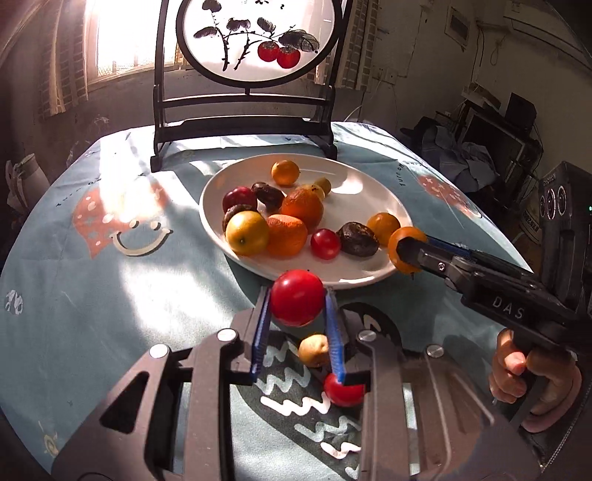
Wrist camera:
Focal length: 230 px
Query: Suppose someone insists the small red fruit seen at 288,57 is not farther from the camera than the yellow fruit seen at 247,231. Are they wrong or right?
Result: wrong
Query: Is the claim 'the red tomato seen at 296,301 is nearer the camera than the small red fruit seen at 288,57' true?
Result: yes
